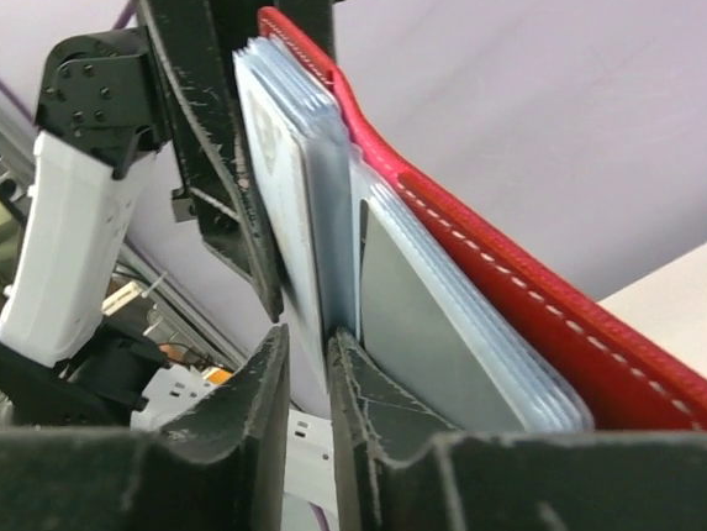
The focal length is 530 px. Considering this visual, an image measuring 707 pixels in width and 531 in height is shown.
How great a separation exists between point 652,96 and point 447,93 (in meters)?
0.206

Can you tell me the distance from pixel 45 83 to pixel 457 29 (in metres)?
0.419

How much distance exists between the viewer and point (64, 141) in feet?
0.955

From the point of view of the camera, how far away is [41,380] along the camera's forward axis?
366 millimetres

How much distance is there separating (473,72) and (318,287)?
0.511 meters

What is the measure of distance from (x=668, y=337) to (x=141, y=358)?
1.589ft

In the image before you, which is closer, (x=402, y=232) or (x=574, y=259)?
(x=402, y=232)

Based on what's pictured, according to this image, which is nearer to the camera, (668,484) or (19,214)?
(668,484)

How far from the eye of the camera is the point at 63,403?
1.226ft

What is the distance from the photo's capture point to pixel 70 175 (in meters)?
0.303

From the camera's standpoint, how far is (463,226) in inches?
3.59

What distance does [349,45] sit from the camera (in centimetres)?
57.8

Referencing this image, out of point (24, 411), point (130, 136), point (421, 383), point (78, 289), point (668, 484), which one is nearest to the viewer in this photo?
point (668, 484)

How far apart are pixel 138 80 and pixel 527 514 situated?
28.4 cm

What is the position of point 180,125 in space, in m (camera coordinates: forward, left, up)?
(0.201, 0.066, 0.054)

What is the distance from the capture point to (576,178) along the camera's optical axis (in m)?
0.616

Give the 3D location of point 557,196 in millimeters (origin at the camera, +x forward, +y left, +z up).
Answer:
(628, -231, 78)

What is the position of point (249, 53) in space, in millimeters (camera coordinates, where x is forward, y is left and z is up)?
(144, 28, 58)

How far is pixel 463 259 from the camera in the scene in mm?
94

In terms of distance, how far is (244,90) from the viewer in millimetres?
141

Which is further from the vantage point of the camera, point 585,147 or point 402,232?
point 585,147

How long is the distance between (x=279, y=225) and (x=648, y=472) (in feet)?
0.417

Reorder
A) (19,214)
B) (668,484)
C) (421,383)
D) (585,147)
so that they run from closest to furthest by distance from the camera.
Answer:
(668,484)
(421,383)
(19,214)
(585,147)
